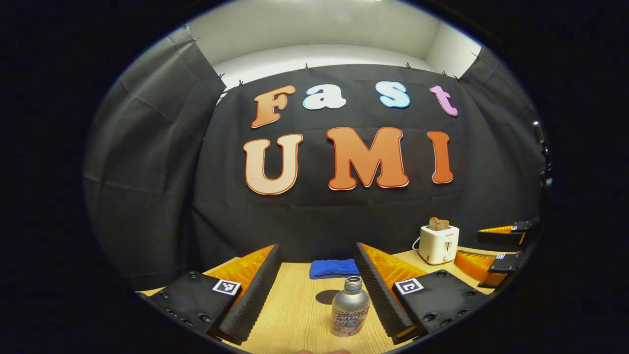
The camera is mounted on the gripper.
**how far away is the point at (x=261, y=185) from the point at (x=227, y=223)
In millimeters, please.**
about 270 mm

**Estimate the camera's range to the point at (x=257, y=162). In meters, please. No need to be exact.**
about 0.68 m

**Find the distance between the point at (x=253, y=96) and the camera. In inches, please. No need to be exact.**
about 34 in

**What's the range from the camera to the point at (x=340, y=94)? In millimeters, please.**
about 726 mm

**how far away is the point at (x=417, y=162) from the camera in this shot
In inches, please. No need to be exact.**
about 23 in

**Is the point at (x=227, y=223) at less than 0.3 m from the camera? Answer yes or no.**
no

